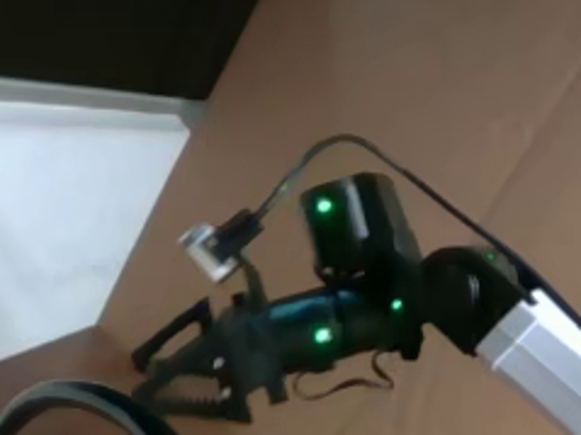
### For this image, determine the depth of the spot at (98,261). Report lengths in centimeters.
It's roughly 112.6 cm from the lens.

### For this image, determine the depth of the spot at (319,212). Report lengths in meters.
The depth is 0.586 m.

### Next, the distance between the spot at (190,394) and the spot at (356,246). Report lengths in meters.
0.159 m

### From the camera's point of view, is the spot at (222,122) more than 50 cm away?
Yes.

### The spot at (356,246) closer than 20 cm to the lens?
No.

